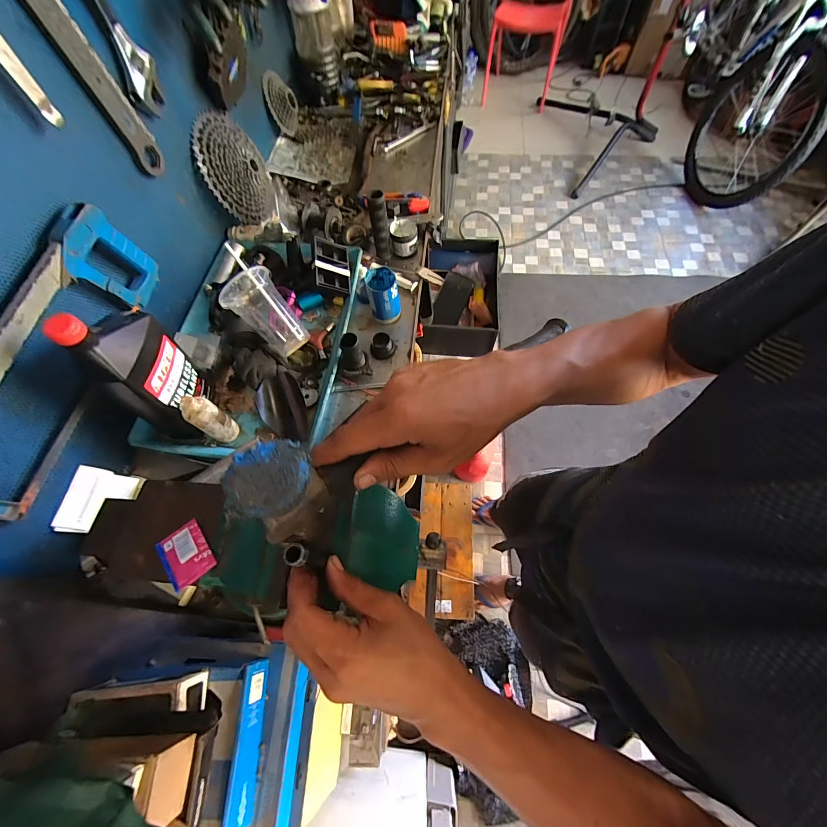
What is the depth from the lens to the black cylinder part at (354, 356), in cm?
59.9
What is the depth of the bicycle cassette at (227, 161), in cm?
72.1
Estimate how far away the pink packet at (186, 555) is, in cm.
37.3
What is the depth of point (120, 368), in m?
0.454
